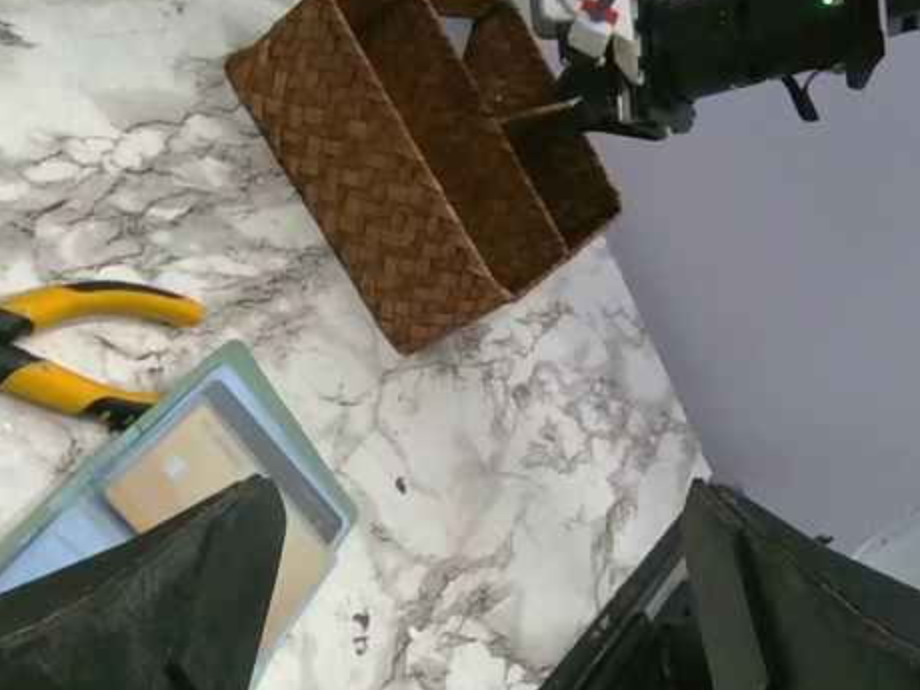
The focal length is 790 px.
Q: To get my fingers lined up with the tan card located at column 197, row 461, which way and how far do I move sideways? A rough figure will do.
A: Left by 11 centimetres
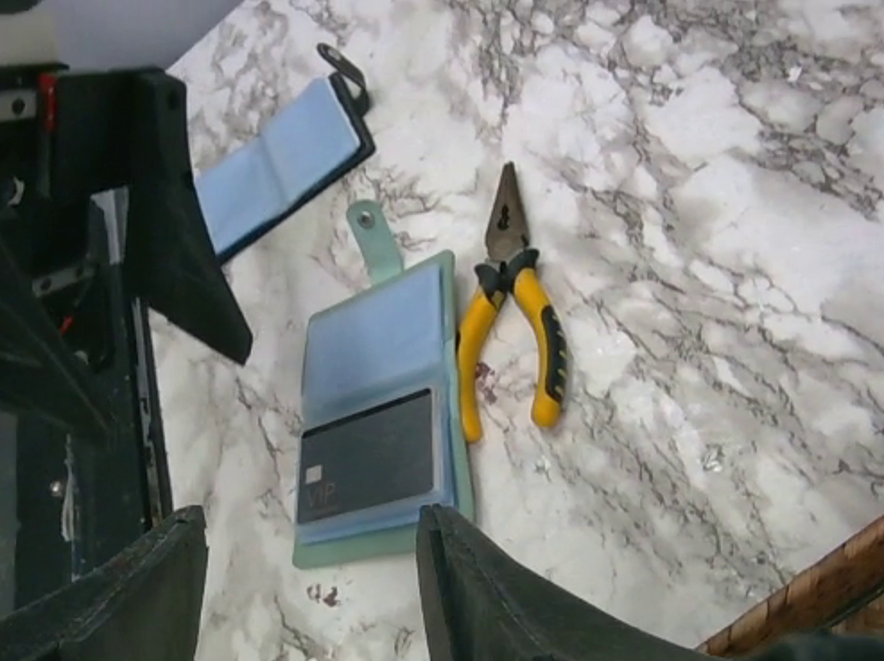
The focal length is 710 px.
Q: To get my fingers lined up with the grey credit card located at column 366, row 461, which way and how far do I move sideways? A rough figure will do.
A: Right by 2 centimetres
